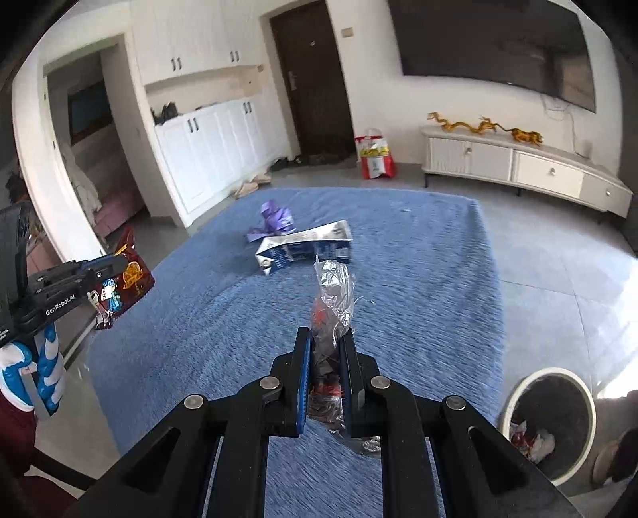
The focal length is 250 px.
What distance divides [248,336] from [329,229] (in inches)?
7.23

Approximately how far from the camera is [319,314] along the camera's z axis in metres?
0.115

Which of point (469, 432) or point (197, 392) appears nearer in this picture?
point (469, 432)

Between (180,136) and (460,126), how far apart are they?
220.6 cm

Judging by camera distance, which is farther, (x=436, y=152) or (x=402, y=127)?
(x=402, y=127)

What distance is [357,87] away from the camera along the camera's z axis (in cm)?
153.7

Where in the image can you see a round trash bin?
(550,422)

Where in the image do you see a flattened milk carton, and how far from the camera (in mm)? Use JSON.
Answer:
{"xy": [303, 247], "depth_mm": 328}

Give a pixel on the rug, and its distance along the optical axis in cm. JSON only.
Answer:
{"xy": [419, 259], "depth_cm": 30.9}

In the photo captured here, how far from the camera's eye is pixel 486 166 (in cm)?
124.2

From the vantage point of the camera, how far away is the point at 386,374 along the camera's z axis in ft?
0.666

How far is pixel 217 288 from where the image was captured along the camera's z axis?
34.7 cm

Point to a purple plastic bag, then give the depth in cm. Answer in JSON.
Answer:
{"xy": [275, 219], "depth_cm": 38.3}

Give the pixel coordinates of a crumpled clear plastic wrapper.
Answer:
(333, 287)

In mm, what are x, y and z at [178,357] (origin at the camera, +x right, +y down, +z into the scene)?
(-182, 107, 256)

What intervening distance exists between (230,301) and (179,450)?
291mm

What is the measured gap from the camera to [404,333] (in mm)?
232

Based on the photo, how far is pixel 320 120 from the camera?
247.4 centimetres

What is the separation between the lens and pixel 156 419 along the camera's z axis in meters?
0.189

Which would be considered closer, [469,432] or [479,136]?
[469,432]

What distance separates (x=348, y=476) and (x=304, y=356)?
0.133 meters

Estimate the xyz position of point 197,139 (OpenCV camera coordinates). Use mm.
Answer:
(-1139, -1188, 1754)
